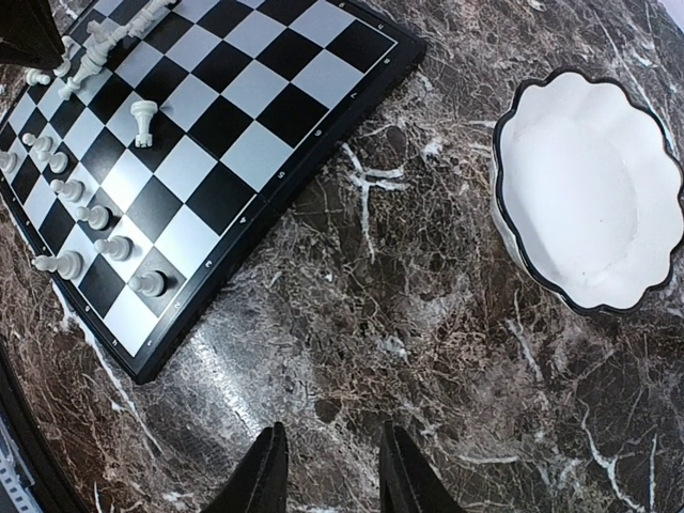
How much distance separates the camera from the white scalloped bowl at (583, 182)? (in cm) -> 19.2 cm.
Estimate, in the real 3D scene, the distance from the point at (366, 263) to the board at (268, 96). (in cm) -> 11.5 cm.
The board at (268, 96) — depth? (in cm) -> 20.3 cm.
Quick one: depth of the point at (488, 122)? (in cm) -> 20.8 cm.
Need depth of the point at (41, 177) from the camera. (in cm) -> 21.6 cm.
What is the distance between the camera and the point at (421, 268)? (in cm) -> 20.7 cm.
